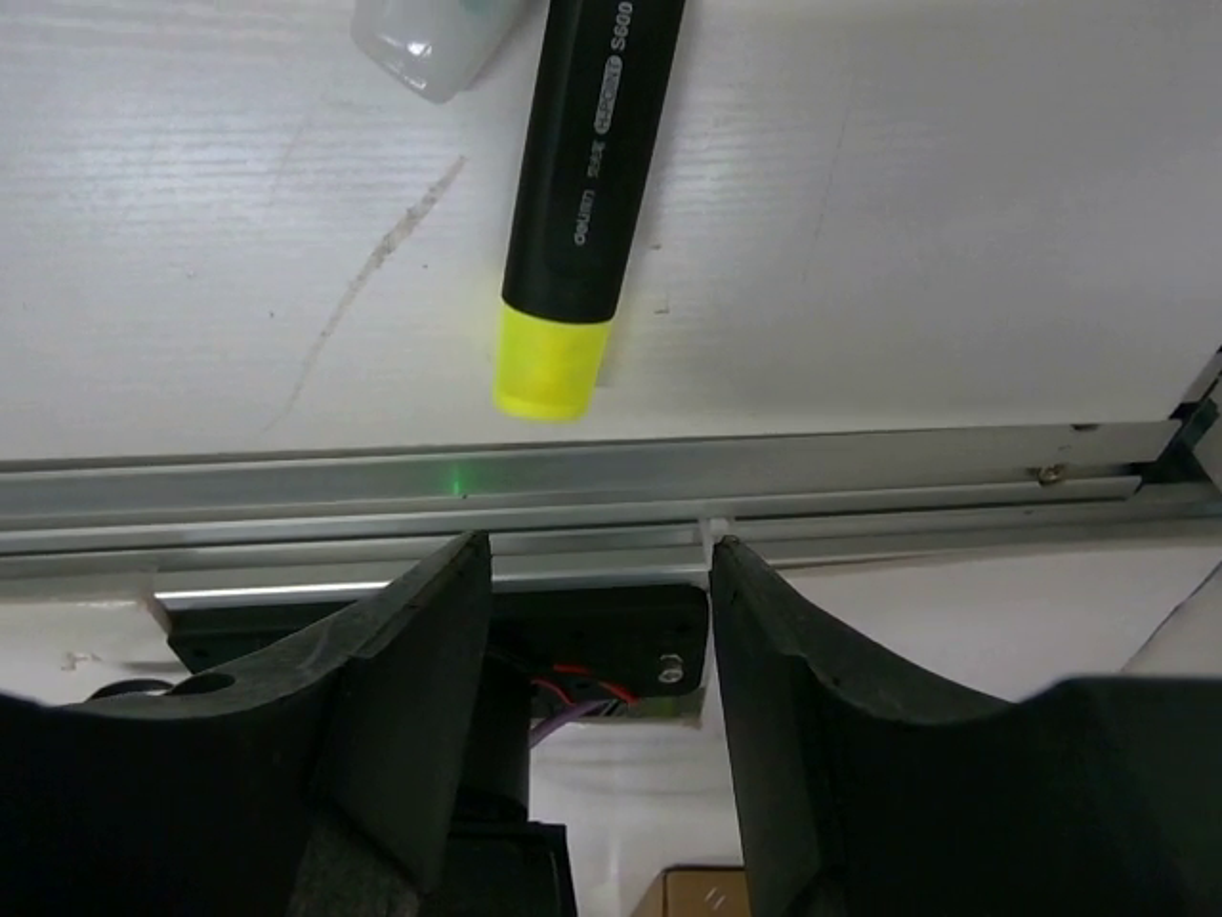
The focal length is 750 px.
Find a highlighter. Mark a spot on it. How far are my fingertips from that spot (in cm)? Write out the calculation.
Where the fingertips would meet: pixel (598, 549), depth ≈ 14.9 cm
Highlighter: pixel (608, 48), depth ≈ 13.7 cm
Forward = object depth − fingertip depth = 13.7 − 14.9 = -1.2 cm
Right of the fingertips ≈ 0.2 cm
Down from the fingertips ≈ -9.4 cm
Total distance = √(forward² + right² + down²) = √((-1.2)² + 0.2² + (-9.4)²) = 9.5 cm
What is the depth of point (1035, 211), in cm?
18.1
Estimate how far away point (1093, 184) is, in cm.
17.7
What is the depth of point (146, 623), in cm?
27.0
